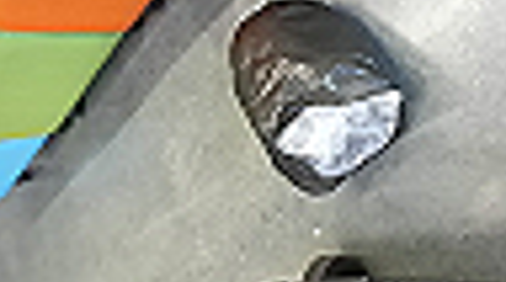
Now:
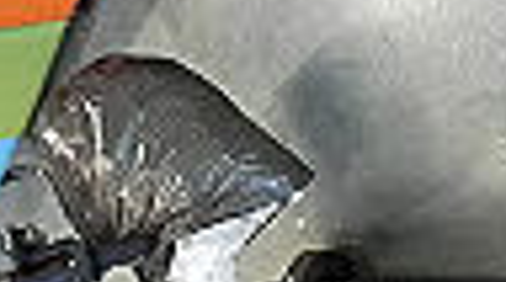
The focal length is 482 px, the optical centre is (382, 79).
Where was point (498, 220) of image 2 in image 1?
[500, 236]
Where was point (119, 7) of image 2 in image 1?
[171, 27]
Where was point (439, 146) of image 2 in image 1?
[454, 167]
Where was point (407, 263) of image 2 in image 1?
[414, 272]
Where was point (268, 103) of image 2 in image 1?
hidden
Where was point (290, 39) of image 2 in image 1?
hidden
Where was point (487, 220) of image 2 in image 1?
[490, 235]
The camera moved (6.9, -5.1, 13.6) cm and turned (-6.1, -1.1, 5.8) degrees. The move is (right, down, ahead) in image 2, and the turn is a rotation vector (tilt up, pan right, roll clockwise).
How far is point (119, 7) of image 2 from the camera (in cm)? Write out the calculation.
Match in image 1: (171, 27)
Lens distortion: small
With the camera's turn undone = (171, 27) rotated by (6.1, 1.1, -5.8) degrees = (172, -4)
Disparity in x = 172 - 119 = 53 px
Pixels from centre = 172 - 382 = -210 px
Depth = (focal length * move right - pixels from centre * move ahead) / disparity = (482 * 6.9 - (-210) * 13.6) / 53 = (3325.8 - (-2856)) / 53 = 6181.8 / 53 = 116.6 cm
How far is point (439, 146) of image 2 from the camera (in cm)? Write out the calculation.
Match in image 1: (454, 167)
Lens distortion: small
With the camera's turn undone = (454, 167) rotated by (6.1, 1.1, -5.8) degrees = (468, 107)
Disparity in y = 107 - 146 = -39 px
Pixels from centre = 107 - 79 = 28 px
Depth = (focal length * move down - pixels from centre * move ahead) / disparity = (482 * (-5.1) - 28 * 13.6) / (-39) = (-2458.2 - 380.8) / (-39) = -2839 / (-39) = 72.8 cm
